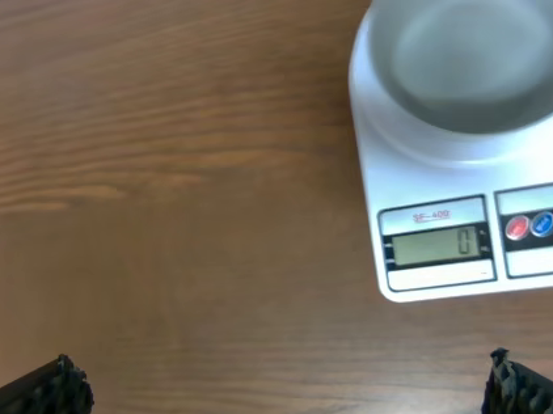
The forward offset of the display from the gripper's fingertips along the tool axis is 6.8 inches.
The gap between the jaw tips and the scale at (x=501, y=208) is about 8.8 inches.
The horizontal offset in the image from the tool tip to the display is 4.0 inches to the right.
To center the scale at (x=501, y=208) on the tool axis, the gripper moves 5.3 inches to the right and 1.1 inches down.
